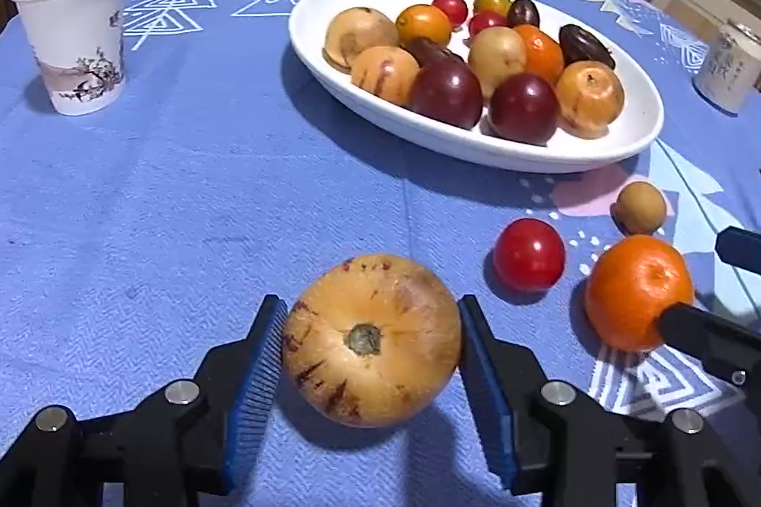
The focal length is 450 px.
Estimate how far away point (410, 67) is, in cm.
23.3
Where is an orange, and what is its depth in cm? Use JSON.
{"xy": [641, 277], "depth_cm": 14.4}
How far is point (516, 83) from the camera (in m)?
0.218
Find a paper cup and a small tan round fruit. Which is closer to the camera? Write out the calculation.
Paper cup: pixel (72, 6), depth: about 18.3 cm
Small tan round fruit: pixel (373, 333), depth: about 10.3 cm
Depths: 10.3 < 18.3
Answer: small tan round fruit
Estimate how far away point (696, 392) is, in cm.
14.5
